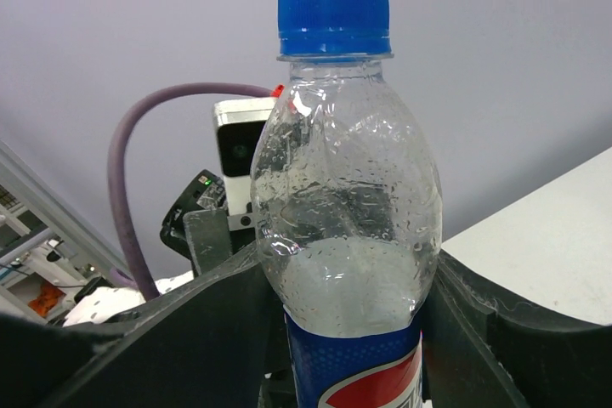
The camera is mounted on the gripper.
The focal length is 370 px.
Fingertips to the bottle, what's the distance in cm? I'd put it at 6.4 centimeters.
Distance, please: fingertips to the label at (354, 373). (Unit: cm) Looks like 5.4 centimeters.
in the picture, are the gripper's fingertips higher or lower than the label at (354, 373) In the picture, the gripper's fingertips appear higher than the label at (354, 373).
